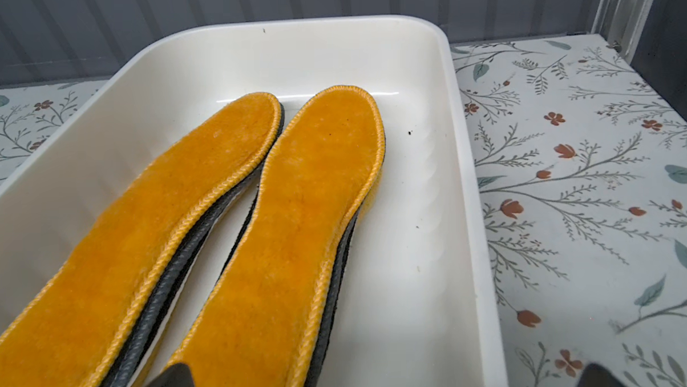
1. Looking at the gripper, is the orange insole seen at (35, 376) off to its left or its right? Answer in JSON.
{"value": "left"}
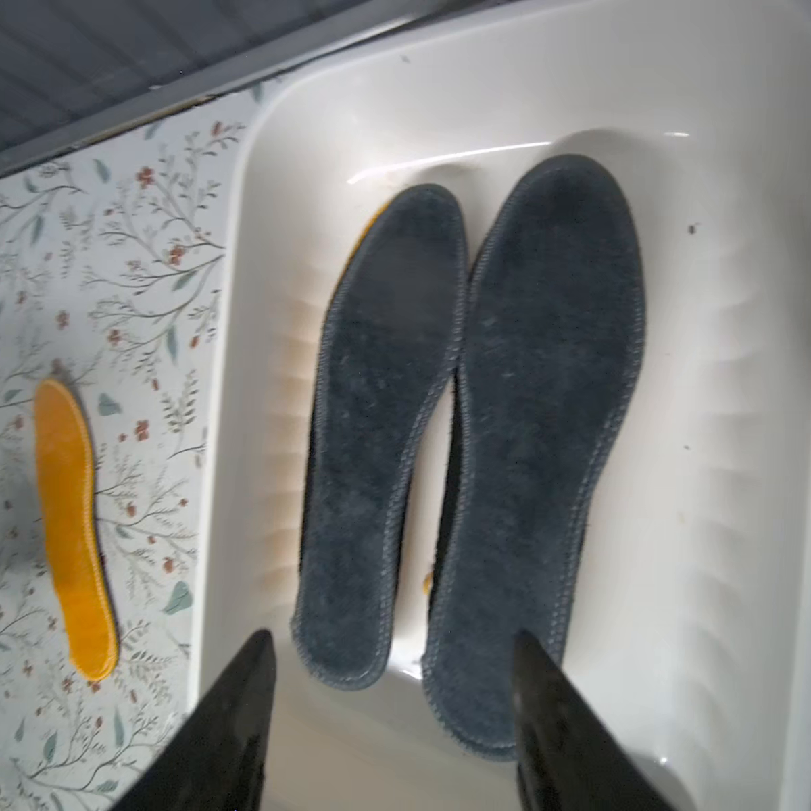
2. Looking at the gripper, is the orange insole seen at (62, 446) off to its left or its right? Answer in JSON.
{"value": "left"}
